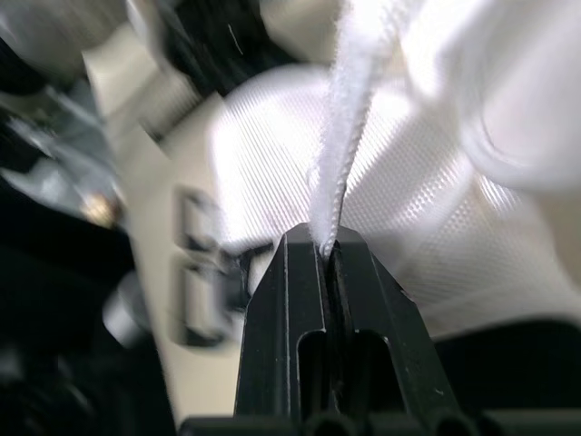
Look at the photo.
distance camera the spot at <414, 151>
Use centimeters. 11.3 cm
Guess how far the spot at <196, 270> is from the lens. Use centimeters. 19.2 cm
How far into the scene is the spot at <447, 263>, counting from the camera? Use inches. 3.9 in
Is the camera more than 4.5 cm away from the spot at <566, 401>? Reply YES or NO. YES
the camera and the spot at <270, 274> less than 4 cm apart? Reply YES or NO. NO
